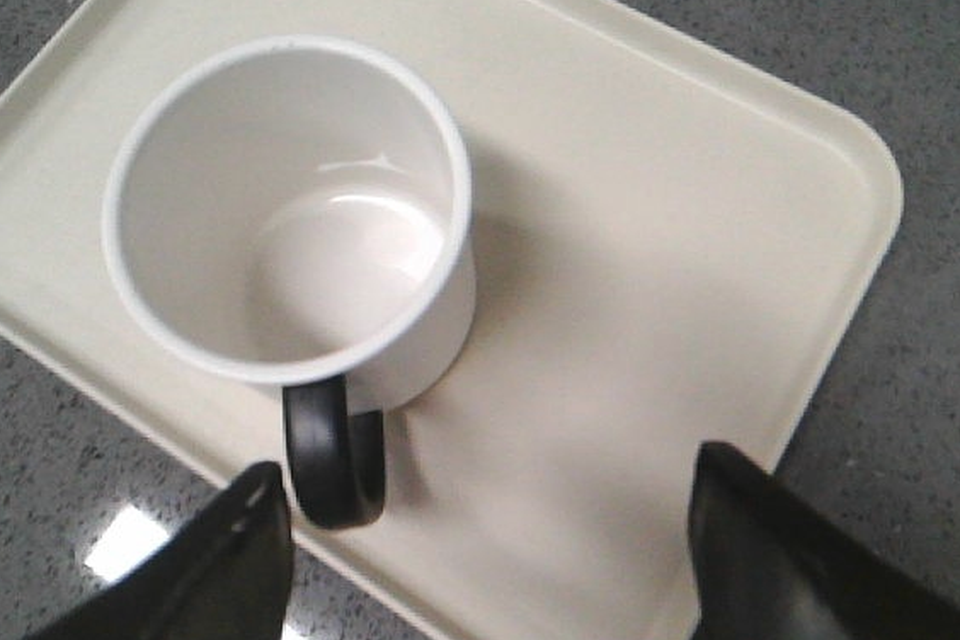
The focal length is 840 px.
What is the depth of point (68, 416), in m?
0.287
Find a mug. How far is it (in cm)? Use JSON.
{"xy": [283, 225], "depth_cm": 30.3}
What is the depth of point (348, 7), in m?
0.331
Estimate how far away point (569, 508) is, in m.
0.268
